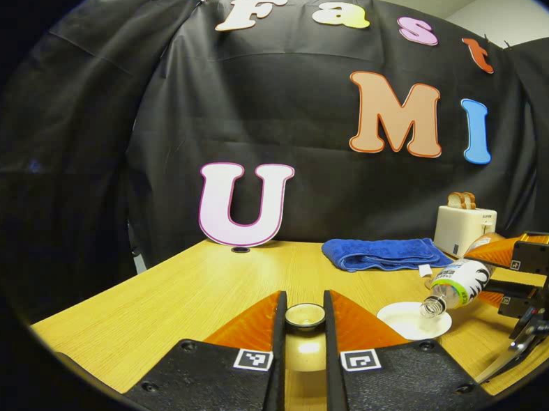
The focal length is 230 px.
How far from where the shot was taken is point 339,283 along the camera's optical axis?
0.423m

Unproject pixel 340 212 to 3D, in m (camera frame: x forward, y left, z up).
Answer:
(0.716, -0.219, -0.029)

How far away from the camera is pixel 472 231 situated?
1.424 ft

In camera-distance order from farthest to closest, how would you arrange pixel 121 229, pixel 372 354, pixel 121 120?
1. pixel 121 229
2. pixel 121 120
3. pixel 372 354

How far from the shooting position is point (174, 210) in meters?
0.722

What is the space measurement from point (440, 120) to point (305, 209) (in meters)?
0.643

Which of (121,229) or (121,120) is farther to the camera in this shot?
(121,229)

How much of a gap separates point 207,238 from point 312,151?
1.618ft

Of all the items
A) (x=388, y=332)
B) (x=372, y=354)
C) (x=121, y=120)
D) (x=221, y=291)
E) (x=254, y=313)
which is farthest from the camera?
(x=121, y=120)

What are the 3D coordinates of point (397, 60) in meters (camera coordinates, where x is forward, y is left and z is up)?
(0.599, -0.457, 0.650)

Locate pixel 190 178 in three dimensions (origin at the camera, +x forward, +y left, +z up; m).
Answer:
(0.735, 0.293, 0.102)

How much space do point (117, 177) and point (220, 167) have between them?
1.200 feet

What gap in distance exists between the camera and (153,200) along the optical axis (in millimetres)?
676

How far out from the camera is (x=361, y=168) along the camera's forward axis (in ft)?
2.247

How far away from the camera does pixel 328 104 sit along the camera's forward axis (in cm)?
66.7

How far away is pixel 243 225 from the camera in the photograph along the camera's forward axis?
2.332 feet

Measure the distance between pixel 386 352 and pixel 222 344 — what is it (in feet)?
0.237

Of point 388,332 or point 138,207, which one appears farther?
point 138,207

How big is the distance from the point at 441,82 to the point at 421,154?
40.0 cm

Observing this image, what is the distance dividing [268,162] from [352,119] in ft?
1.086

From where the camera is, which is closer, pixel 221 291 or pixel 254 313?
pixel 254 313

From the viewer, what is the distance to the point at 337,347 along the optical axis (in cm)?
7.8

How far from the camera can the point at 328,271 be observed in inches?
19.43
